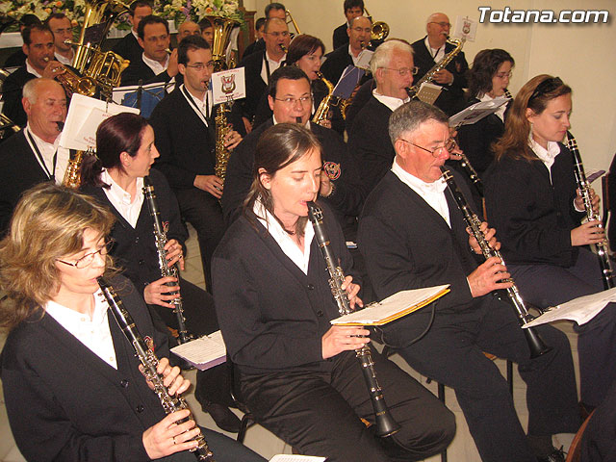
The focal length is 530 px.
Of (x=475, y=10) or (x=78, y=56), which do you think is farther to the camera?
(x=475, y=10)

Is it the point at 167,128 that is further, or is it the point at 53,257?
the point at 167,128

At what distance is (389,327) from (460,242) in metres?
0.63

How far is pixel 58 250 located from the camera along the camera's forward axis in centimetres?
180

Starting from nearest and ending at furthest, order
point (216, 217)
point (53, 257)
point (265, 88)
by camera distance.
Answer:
point (53, 257) < point (216, 217) < point (265, 88)

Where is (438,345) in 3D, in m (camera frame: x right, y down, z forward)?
(0.62, 0.54, 2.54)

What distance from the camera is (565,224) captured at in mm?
3336

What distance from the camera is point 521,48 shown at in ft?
22.6

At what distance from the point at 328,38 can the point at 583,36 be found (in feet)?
16.4

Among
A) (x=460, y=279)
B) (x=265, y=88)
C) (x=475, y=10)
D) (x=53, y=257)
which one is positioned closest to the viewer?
(x=53, y=257)

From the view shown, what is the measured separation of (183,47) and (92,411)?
3383 mm

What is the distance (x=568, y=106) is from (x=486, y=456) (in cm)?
213

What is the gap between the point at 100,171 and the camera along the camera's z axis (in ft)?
9.89

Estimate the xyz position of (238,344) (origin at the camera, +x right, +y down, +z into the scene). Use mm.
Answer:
(-289, 469, 2205)

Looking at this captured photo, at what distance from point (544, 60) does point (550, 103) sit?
2639 millimetres

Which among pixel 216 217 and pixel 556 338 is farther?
pixel 216 217

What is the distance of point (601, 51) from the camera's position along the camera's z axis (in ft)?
17.1

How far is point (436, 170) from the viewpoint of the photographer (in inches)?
108

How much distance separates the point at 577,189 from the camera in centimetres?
329

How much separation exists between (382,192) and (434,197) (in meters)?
0.30

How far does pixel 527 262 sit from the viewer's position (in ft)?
10.4

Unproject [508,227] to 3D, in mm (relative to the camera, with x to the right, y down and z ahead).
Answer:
(1189, -20, 3152)

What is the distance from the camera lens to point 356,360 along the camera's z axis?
2.45 metres
